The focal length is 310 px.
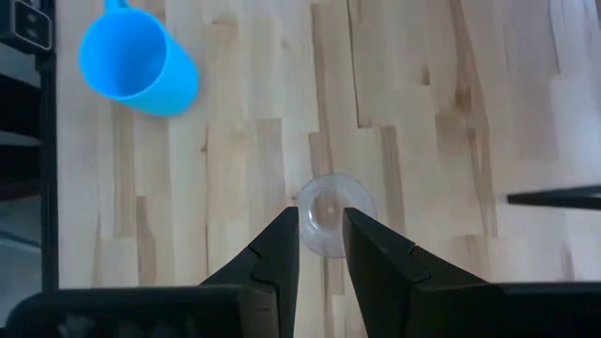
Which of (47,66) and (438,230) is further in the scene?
(47,66)

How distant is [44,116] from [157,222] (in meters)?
0.193

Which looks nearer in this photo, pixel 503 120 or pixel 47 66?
pixel 503 120

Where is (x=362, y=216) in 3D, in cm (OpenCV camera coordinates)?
(2.0, 1.5, 9.9)

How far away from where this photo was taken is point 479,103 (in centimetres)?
34.5

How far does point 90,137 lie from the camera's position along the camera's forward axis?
366 mm

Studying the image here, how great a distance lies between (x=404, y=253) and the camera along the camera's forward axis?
73mm

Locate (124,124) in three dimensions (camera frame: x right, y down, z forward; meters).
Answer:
(-0.210, -0.053, 0.365)

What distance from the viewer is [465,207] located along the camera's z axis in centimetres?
33.8

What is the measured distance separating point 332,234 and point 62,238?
1.053 ft

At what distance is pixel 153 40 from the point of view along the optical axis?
32.2 centimetres

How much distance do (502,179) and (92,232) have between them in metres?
0.477

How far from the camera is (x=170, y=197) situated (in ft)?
1.170

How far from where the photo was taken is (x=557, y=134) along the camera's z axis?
339mm

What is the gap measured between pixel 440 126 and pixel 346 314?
23.6 cm

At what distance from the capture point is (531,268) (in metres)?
0.330
